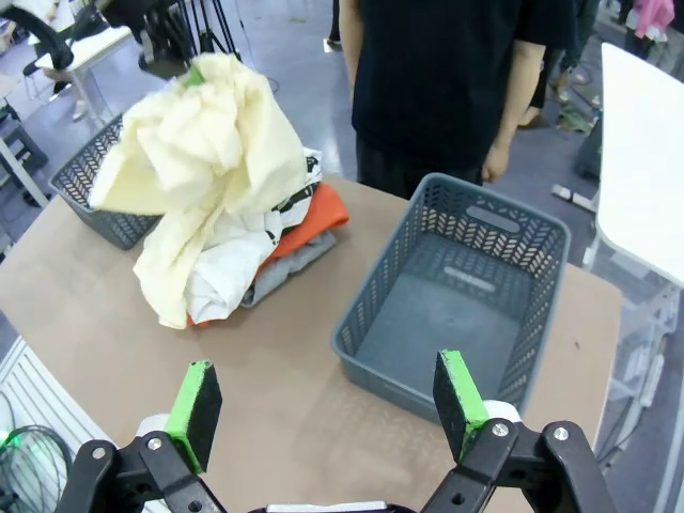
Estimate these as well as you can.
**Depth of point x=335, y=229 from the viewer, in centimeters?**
65 centimeters

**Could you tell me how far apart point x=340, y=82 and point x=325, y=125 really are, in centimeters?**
51 centimeters

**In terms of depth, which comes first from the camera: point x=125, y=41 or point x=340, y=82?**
point x=125, y=41

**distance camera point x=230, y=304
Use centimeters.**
50 centimeters

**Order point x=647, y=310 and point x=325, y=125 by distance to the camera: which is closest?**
point x=647, y=310

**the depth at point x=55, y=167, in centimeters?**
226 centimeters

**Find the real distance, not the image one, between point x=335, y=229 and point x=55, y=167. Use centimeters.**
273 centimeters

